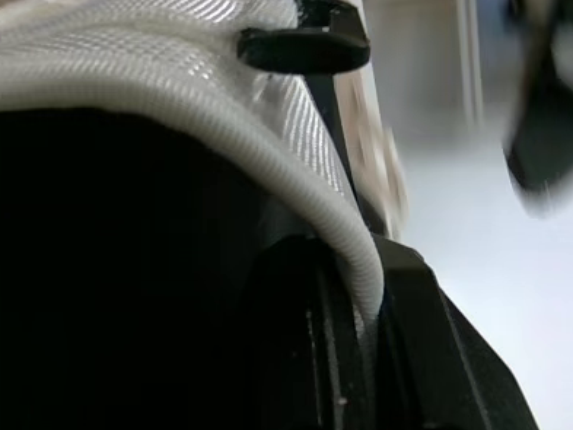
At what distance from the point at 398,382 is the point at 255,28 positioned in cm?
4.9

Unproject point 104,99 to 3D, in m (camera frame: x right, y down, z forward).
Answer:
(-0.021, -0.013, 0.064)

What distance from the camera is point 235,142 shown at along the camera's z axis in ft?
0.207

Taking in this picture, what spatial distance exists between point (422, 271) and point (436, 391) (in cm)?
1.7

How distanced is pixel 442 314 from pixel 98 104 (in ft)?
0.154

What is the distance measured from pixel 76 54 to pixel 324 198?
3.4 cm

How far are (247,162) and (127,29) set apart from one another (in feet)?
0.094

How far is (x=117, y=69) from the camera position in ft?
0.209

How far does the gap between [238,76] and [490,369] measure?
1.85 inches

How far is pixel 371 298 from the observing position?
0.070 metres

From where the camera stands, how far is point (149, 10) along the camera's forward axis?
0.081 metres

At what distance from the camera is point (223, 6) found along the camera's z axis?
8.4 cm

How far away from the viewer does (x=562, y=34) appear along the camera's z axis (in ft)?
0.681

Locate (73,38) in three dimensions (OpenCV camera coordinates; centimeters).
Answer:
(-2.8, -2.3, 7.4)

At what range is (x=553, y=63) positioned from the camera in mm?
209

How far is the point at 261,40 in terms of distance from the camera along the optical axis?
0.071 meters

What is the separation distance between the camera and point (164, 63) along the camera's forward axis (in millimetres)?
66

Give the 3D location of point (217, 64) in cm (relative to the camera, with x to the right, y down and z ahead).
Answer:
(-0.9, -1.9, 7.3)
